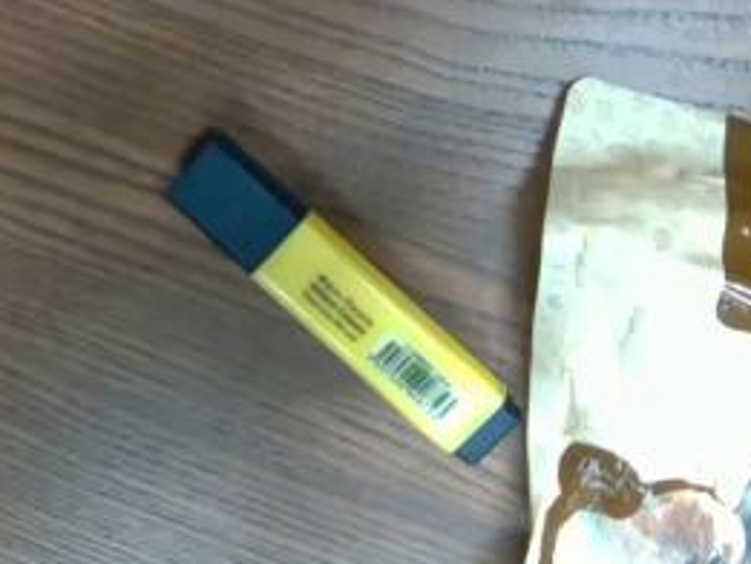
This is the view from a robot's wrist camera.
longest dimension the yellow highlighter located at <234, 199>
11.5 cm

